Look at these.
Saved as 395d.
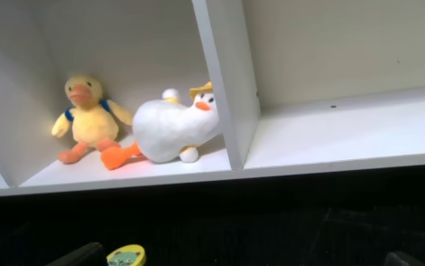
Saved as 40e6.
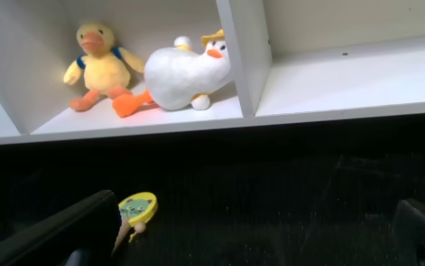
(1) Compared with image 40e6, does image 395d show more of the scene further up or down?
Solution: Up.
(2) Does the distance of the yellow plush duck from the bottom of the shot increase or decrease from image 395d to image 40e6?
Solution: Increase.
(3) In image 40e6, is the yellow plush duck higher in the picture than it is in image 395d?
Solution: Yes.
